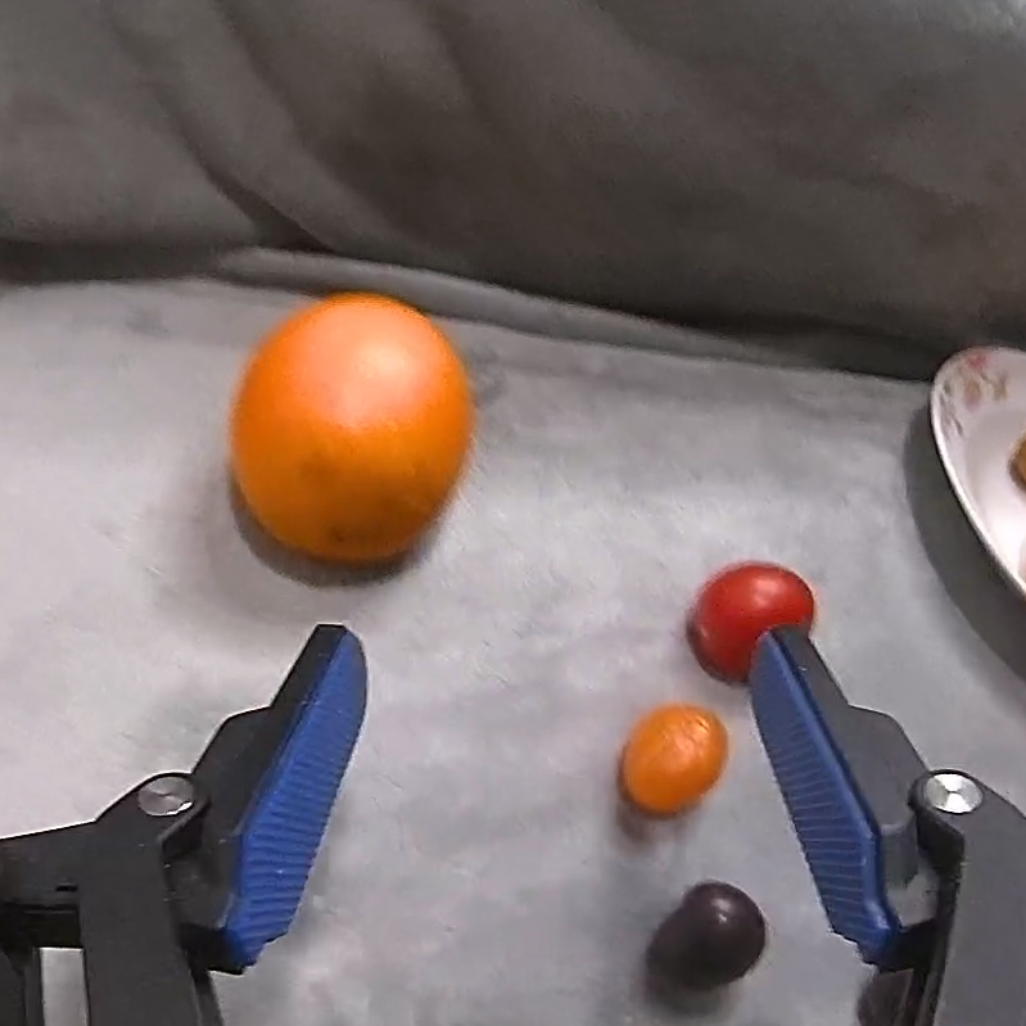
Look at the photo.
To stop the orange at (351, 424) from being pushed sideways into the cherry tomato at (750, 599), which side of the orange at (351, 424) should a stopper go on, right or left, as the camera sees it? right
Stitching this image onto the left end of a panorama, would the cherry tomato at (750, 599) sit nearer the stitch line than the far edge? yes
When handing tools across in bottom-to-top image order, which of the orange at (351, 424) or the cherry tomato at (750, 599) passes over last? the orange
